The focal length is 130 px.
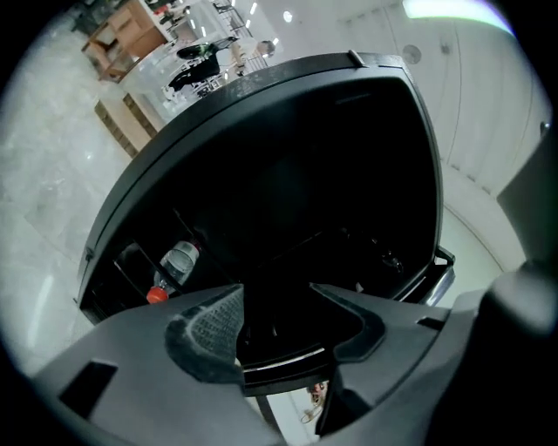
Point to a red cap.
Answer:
(157, 295)

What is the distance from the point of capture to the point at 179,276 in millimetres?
205

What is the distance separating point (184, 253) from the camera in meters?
0.24

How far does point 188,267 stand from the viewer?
23.3 centimetres
